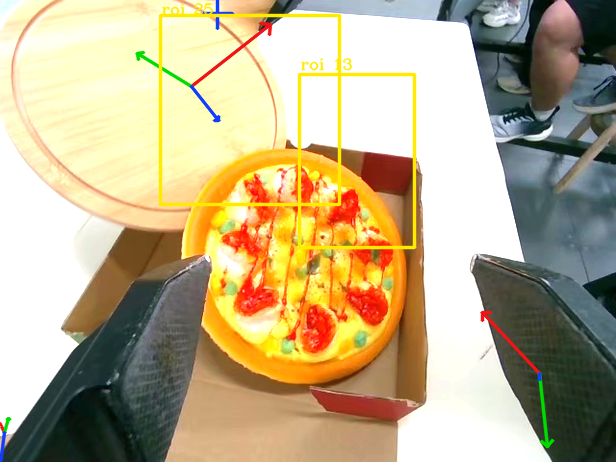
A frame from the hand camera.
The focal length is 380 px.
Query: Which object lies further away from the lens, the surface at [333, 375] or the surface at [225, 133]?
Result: surface at [225, 133]
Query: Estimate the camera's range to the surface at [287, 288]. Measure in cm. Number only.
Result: 25.8
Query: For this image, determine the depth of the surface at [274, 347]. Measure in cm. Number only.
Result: 24.9
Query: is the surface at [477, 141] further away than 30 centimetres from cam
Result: Yes.
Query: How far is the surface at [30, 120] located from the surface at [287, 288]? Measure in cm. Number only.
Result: 18.8
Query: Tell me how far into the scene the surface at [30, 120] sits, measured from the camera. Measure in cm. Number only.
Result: 22.7
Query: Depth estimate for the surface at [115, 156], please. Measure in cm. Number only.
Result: 24.8
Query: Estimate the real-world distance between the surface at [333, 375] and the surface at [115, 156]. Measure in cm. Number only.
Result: 20.3
